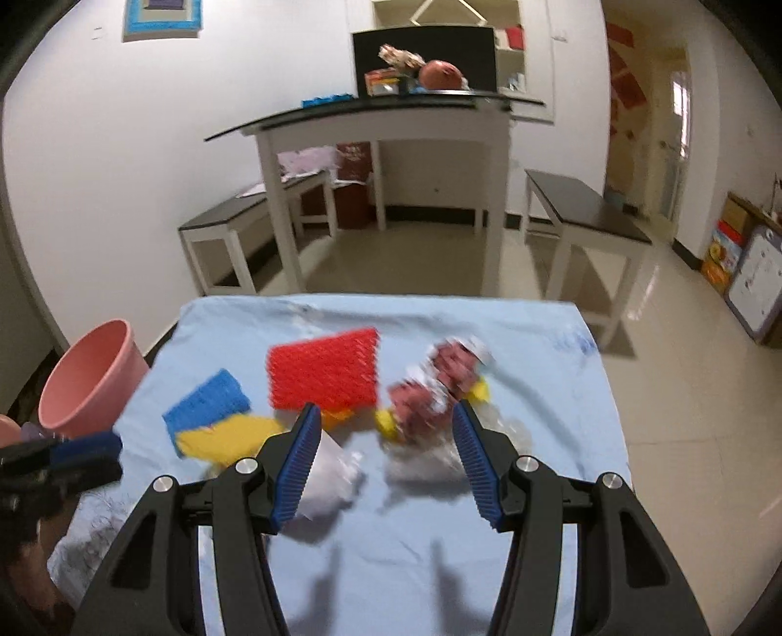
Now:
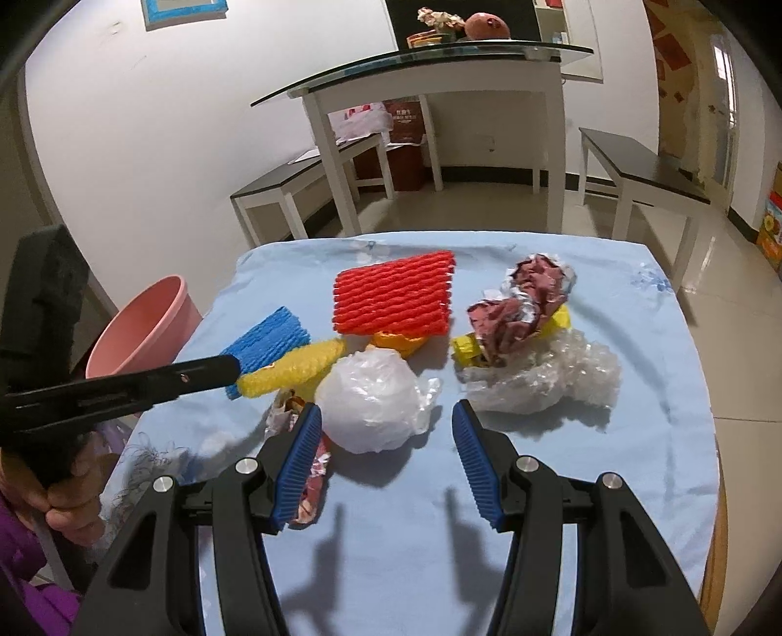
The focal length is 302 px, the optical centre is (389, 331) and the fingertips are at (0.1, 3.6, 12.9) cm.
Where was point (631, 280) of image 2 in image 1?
[555, 344]
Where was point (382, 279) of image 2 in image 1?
[312, 356]
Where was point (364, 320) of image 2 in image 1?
[295, 396]
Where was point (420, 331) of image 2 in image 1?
[346, 407]
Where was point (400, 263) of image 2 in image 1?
[329, 340]
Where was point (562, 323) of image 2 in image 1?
[480, 395]
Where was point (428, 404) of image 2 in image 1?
[352, 476]
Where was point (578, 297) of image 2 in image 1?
[499, 368]
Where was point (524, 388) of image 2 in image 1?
[436, 463]
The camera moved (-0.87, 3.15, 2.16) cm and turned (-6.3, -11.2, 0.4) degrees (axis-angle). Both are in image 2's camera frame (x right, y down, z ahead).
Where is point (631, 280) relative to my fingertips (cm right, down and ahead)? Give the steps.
In image 1: (555, 344)
Lens distortion: too large to triangulate
Depth by eye ≈ 20.7 cm
Right of the camera ≈ 22.2 cm
Down from the camera ≈ -4.7 cm
From the fingertips = (right, down, depth) - fingertips = (22.2, -4.7, 20.7) - (0.1, 3.6, 12.9) = (22.1, -8.3, 7.8) cm
Is that point where the fingertips would close? no
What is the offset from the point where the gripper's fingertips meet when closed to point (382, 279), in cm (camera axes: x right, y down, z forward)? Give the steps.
In image 1: (312, 356)
Lens distortion: small
With the camera's turn undone = (312, 356) rotated by (6.3, 11.2, -0.4) degrees = (373, 323)
Parallax in y = 323 - 279 = 44 px
Pixels from centre = 323 - 331 = -8 px
Depth = (focal length × move down - pixels from centre × move ahead) / parallax = (302 × 3.15 - (-8) × 2.16) / 44 = (951.3 - (-17.28)) / 44 = 968.58 / 44 = 22.0 cm
Right of the camera = (x - centre x) × depth / focal length = (382 - 389) × 22.0 / 302 = -0.5 cm
Down from the camera = (y - centre y) × depth / focal length = (279 - 331) × 22.0 / 302 = -3.8 cm
From the fingertips = (right, down, depth) - fingertips = (-0.5, -3.8, 22.0) - (0.1, 3.6, 12.9) = (-0.6, -7.4, 9.1) cm
Is that point where the fingertips would close? no
